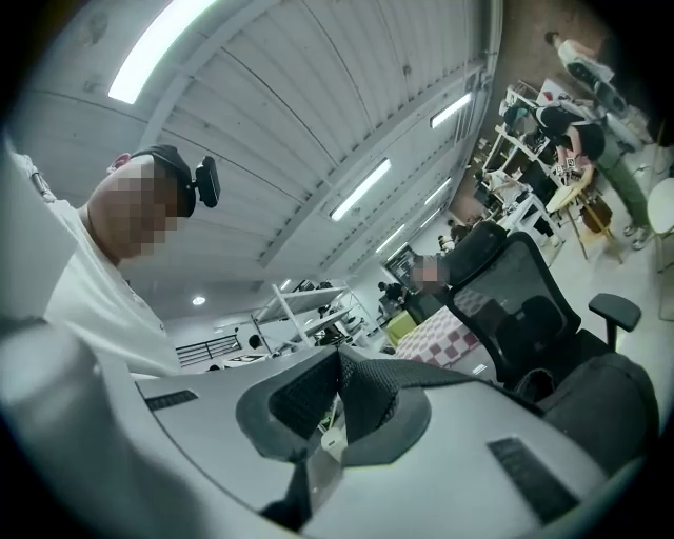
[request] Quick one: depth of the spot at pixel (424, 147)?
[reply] about 2.74m
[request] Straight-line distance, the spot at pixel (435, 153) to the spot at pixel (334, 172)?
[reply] about 3.07m
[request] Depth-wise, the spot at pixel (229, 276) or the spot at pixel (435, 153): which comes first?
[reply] the spot at pixel (229, 276)
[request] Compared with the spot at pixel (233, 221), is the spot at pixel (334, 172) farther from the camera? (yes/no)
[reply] yes
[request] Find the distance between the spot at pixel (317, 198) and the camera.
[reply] about 2.15m
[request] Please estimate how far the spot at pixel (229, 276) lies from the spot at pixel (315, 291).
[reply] about 1.30m
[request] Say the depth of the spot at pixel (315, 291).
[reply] about 2.30m
